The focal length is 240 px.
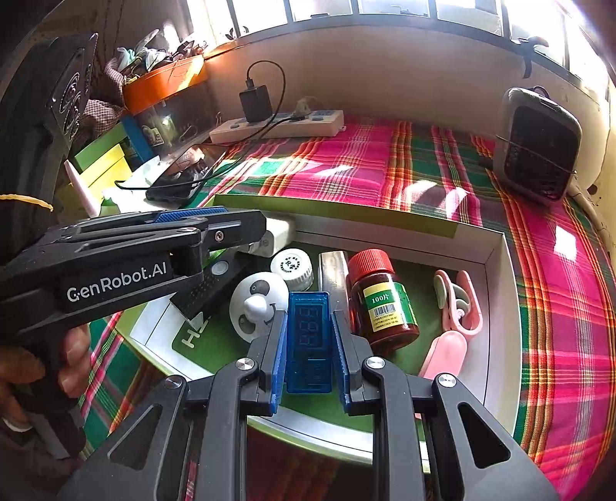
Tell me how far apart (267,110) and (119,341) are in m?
0.426

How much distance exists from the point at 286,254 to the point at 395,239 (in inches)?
3.13

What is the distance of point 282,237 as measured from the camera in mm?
169

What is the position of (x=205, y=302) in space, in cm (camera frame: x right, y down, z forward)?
(-6.6, 2.8, 14.2)

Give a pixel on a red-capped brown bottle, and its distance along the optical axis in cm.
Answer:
(381,305), 11.3 cm

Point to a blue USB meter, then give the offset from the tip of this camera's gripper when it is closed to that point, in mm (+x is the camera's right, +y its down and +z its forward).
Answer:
(308, 339), offset (0, 3, -19)

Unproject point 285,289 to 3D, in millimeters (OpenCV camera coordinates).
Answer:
(-13, 18, 142)

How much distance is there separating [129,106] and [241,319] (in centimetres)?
58.0

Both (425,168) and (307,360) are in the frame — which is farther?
(425,168)

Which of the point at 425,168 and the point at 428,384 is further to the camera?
the point at 425,168

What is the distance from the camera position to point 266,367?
7.5cm

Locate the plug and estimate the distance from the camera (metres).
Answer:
(279, 231), 0.167 metres

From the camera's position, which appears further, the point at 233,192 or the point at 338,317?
the point at 233,192

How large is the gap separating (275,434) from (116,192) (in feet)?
1.037

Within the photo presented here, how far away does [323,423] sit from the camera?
0.105m

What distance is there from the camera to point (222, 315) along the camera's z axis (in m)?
0.158

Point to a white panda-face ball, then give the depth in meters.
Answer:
(260, 305), 0.133 meters

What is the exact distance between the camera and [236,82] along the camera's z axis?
0.440 m

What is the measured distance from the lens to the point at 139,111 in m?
0.368

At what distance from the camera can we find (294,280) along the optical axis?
0.148m

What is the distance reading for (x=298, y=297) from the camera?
0.400 feet

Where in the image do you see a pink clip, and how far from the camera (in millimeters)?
(458, 305), 121 millimeters
